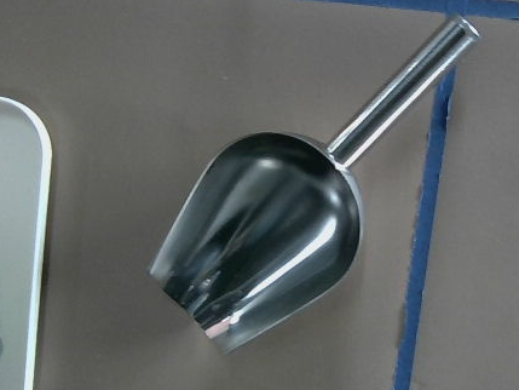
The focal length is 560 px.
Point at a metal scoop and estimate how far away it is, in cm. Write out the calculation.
Position in the image: (264, 236)
Endpoints: (186, 308), (473, 28)
Span in pixels = √((473 - 186)² + (308 - 28)²) = 401 px
Real span ≈ 23.3 cm
Distance = focal length · real span / span in pixels = 560 · 23.3 / 401 = 32.5 cm
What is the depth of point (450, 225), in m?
0.334
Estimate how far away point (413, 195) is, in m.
0.336
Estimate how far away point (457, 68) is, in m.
0.326
